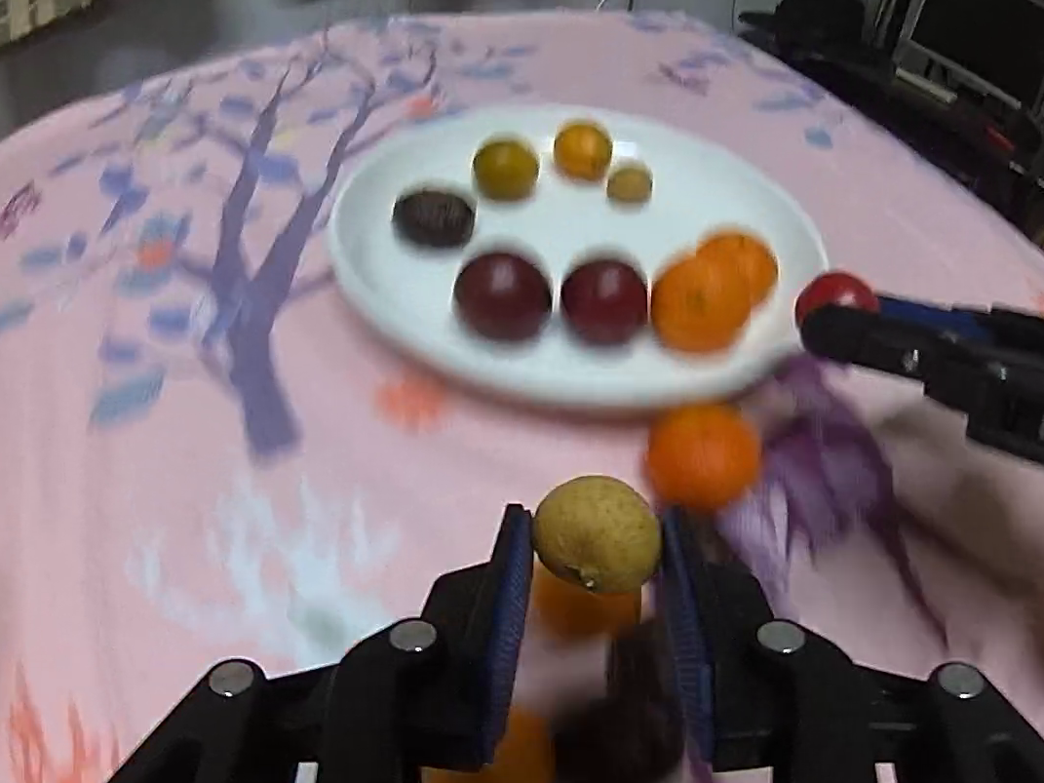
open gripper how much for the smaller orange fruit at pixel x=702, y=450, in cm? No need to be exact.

4

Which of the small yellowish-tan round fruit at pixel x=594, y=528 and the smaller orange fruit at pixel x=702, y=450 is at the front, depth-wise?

small yellowish-tan round fruit

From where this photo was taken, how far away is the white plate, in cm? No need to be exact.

27

